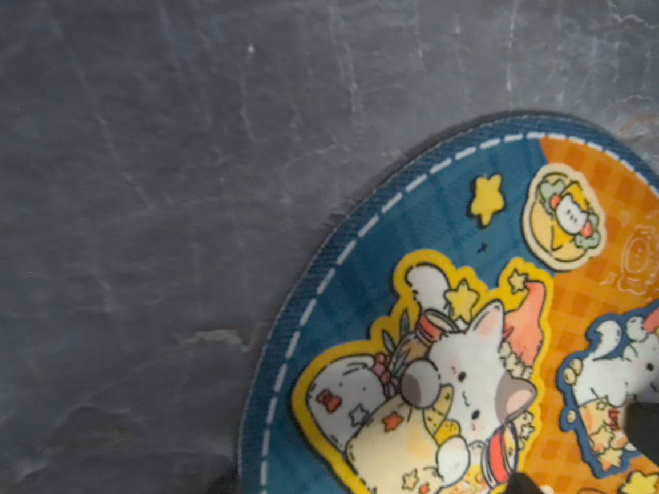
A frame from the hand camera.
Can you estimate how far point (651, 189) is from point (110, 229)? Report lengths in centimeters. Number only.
15.4
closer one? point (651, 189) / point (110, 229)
point (110, 229)
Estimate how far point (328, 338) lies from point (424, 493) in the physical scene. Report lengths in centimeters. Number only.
5.9
